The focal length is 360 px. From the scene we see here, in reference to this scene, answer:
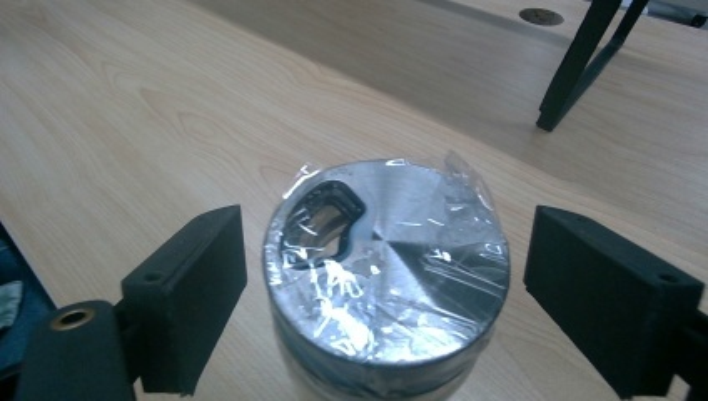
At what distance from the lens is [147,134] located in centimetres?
32.2

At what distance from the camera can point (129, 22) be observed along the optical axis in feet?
1.58

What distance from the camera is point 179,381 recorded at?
0.07m

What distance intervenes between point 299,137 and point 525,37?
0.33 meters

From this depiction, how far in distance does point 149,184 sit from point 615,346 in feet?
0.98

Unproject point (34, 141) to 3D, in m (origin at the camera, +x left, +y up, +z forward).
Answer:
(0.279, 0.053, 0.315)

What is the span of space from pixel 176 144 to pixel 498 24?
419 millimetres

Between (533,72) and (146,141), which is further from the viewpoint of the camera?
(533,72)

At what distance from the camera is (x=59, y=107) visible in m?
0.35

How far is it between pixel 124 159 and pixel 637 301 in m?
0.34

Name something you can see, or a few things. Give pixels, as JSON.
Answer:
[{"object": "small jar", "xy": [388, 276]}]

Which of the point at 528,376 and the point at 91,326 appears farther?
the point at 528,376

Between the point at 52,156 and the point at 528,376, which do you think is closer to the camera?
the point at 528,376

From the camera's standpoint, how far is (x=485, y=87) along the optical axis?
14.74 inches

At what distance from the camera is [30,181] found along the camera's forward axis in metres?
0.28

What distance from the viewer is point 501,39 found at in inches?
17.58

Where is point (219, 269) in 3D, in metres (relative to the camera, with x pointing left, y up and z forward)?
(0.030, -0.015, 0.081)

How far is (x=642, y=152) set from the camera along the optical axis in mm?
307
